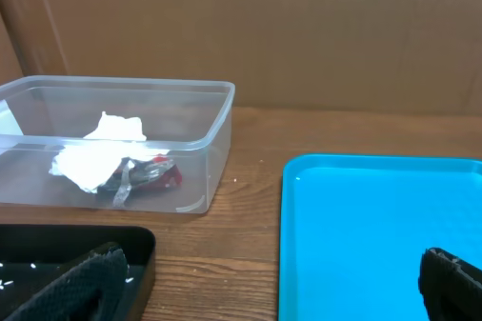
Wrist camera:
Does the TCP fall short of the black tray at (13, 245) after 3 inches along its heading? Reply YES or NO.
YES
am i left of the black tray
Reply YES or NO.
NO
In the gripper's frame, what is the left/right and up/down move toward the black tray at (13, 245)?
left: 9.6 inches, down: 5.2 inches
